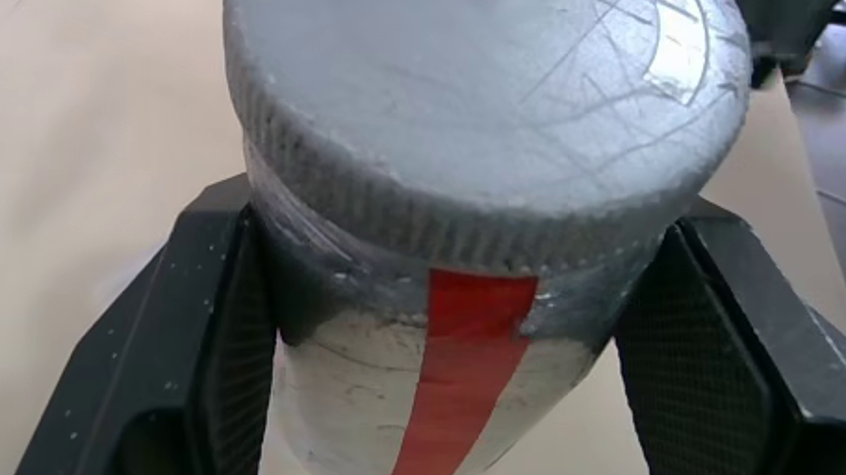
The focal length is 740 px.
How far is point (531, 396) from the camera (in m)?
0.082
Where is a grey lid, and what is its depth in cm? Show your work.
Position in the image: (461, 73)
Edges: (225, 21), (747, 104)
Size in the image = √((747 − 225)² + (104 − 21)²) = 529 px
True size ≈ 4.6 cm
Distance = focal length × true size / size in the image = 740 × 4.6 / 529 = 6.4 cm
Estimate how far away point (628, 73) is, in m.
0.063
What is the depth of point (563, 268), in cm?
6.0
